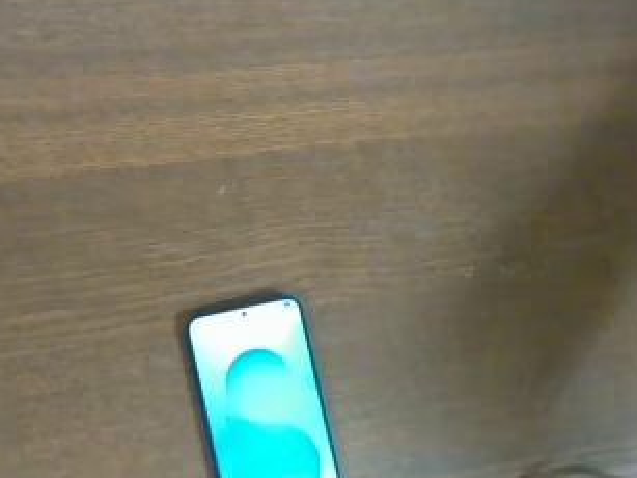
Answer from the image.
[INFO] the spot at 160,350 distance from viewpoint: 16 inches
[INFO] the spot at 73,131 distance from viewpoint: 17 inches
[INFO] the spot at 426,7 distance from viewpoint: 21 inches
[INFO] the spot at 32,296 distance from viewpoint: 15 inches
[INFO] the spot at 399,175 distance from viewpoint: 19 inches
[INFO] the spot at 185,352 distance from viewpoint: 16 inches
